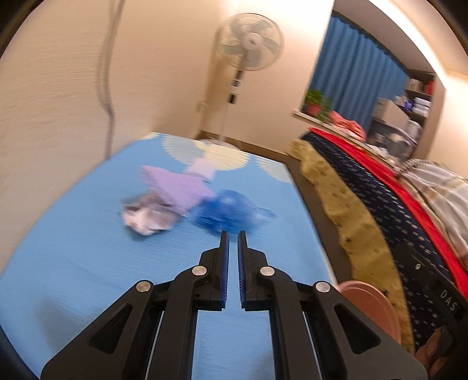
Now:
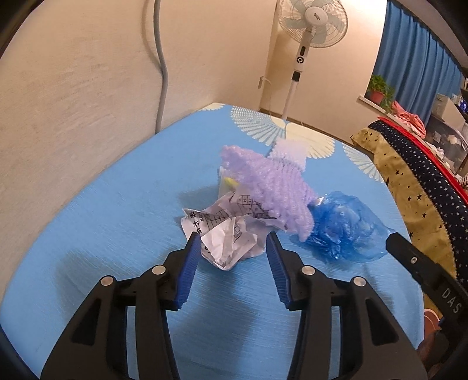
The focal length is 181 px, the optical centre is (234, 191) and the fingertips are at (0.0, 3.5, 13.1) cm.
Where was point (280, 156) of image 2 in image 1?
[189, 171]
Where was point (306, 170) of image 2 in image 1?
[214, 179]
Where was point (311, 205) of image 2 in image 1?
[203, 199]
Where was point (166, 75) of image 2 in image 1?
[114, 115]
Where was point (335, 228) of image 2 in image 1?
[219, 212]
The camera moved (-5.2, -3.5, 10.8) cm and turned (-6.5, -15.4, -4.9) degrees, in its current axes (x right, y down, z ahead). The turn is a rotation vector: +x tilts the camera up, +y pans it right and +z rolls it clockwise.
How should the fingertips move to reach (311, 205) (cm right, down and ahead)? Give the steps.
Match in image 1: (203, 199)
Lens distortion: too large to triangulate
Estimated depth ≈ 17.8 cm
Right of the camera ≈ 8.1 cm
Down from the camera ≈ 1.5 cm
From the fingertips = (right, down, depth) − fingertips = (8.1, 1.5, 17.8) − (0.0, 3.5, 13.1) = (8.1, -2.0, 4.7) cm
Between the fingers? no
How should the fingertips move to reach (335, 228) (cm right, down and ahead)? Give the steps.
Match in image 1: (219, 212)
Lens distortion: too large to triangulate
Estimated depth ≈ 15.7 cm
Right of the camera ≈ 10.0 cm
Down from the camera ≈ 3.7 cm
From the fingertips = (right, down, depth) − fingertips = (10.0, 3.7, 15.7) − (0.0, 3.5, 13.1) = (10.0, 0.2, 2.6) cm
Between the fingers? no
